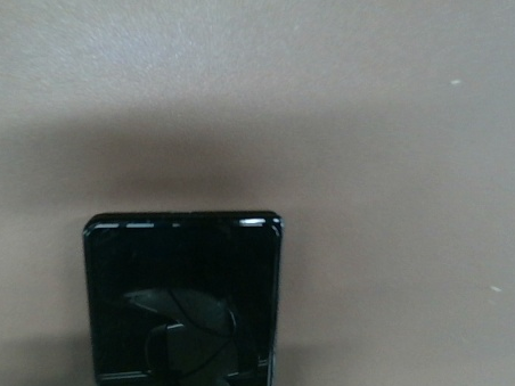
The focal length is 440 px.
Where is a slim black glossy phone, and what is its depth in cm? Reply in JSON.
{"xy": [182, 285], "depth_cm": 15.5}
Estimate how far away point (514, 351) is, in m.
0.192
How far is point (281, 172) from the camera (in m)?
0.161
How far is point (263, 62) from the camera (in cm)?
14.9
